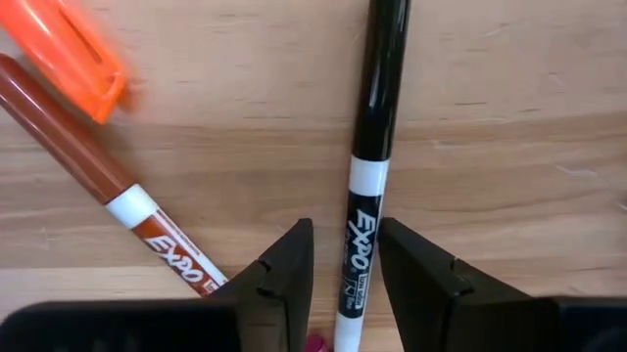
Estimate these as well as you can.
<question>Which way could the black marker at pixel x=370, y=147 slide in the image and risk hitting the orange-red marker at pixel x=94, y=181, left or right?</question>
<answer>left</answer>
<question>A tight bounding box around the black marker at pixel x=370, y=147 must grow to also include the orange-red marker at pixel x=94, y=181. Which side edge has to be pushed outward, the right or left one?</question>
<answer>left</answer>
